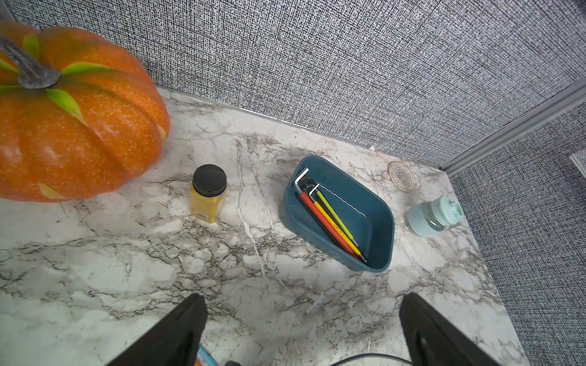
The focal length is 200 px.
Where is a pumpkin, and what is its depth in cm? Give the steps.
Position in the image: (84, 130)
Edges: (84, 30), (84, 198)
Apparent size = 198 - 30 = 168 px
Real size ~ 20.5 cm
Depth = focal length * real size / apparent size = 200 * 20.5 / 168 = 24.4 cm
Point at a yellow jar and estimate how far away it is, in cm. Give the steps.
Position in the image: (208, 184)
Edges: (190, 190), (223, 196)
Apparent size = sqrt((223 - 190)**2 + (196 - 190)**2) = 34 px
Real size ~ 4.4 cm
Depth = focal length * real size / apparent size = 200 * 4.4 / 34 = 25.9 cm
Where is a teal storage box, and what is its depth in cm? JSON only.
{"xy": [371, 225], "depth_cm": 49.0}
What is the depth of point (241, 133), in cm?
46.0
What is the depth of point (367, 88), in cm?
50.7
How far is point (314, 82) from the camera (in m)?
0.48
